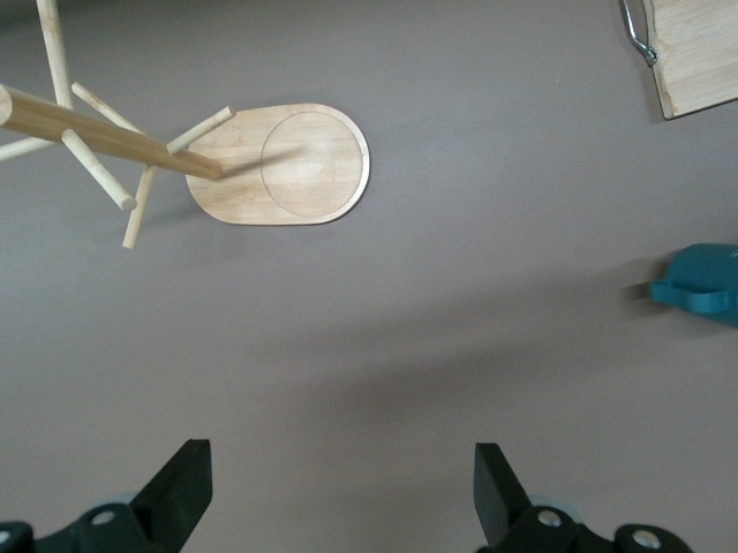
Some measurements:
The horizontal direction the thin peg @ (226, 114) must move in the image to reach the handle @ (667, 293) is right.
In this shot, the vertical image direction of the handle with respect to the thin peg is down.
